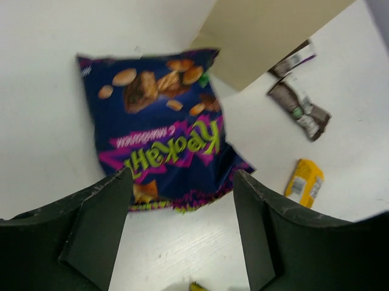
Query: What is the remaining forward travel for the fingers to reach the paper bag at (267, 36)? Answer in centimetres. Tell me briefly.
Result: Approximately 21.5 centimeters.
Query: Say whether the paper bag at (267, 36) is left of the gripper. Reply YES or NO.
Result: NO
